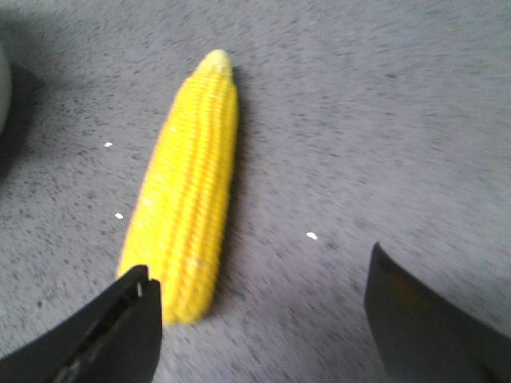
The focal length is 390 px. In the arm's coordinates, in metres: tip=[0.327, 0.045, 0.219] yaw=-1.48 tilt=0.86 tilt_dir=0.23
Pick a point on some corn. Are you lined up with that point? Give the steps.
Corn: at (189, 179)
Where the gripper would land, going straight down: (295, 337)
Offset right in the image ~ -0.049 m
Offset up in the image ~ 0.077 m
Image right, in the arm's axes = (cos(yaw), sin(yaw)) = (cos(-1.48), sin(-1.48)) = (0.091, -0.996)
Image up, in the arm's axes = (-sin(yaw), cos(yaw)) = (0.996, 0.091)
Move = offset right * image right + offset up * image up = -0.049 * (0.091, -0.996) + 0.077 * (0.996, 0.091) = (0.072, 0.056) m
Target = tip + move = (0.327, 0.045) + (0.072, 0.056) = (0.399, 0.101) m
Distance to move = sqrt(0.072**2 + 0.056**2) = 0.091 m
Lined up (within 0.02 m)? 0.091 >= 0.02, so no
